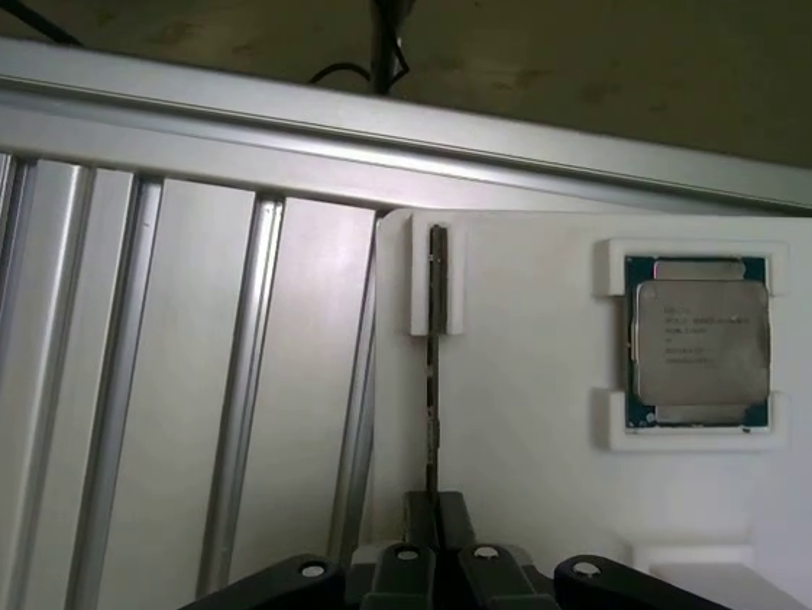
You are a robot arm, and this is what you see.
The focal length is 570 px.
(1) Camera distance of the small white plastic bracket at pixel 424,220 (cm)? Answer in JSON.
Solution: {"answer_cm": 17.4}
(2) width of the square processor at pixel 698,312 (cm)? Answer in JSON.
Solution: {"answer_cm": 4.3}
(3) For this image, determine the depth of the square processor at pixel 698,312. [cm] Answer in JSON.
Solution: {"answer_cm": 17.2}
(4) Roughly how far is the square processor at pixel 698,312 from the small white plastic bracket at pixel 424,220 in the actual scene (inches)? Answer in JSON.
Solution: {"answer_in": 3.5}
